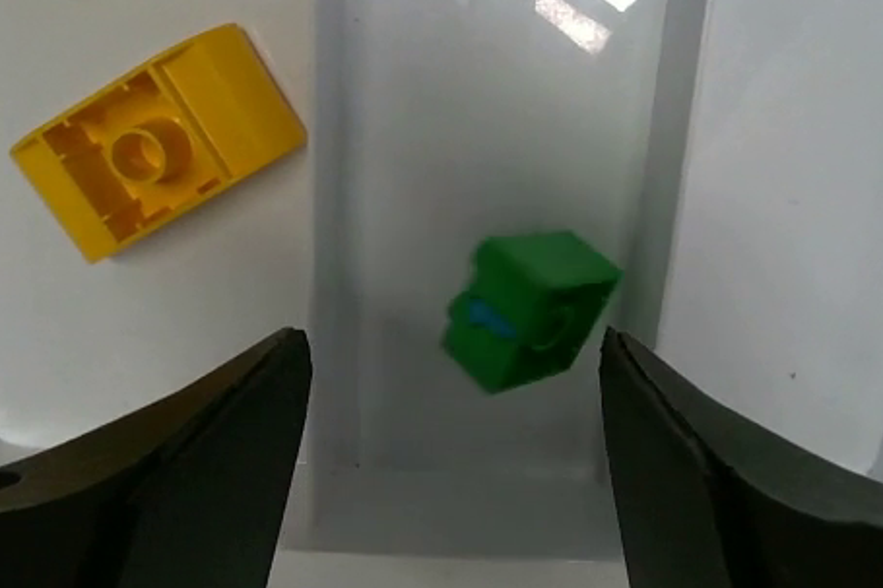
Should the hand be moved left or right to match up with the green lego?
right
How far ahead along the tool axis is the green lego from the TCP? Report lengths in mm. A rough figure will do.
approx. 13mm
